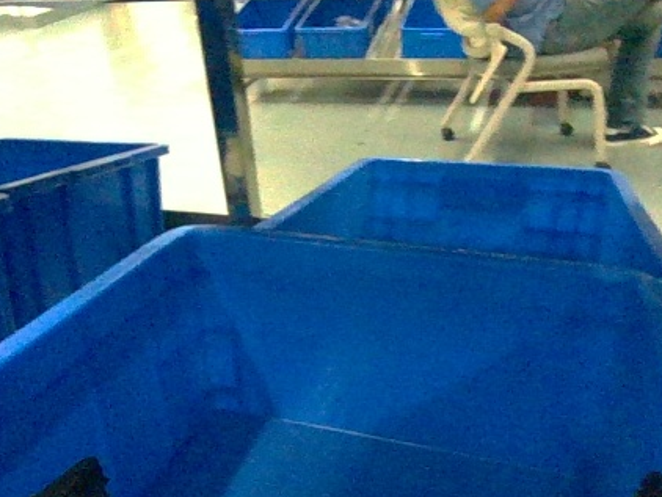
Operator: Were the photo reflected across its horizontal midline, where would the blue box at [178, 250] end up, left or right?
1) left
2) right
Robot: 1)
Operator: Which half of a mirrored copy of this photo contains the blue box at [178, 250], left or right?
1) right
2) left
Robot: 1)
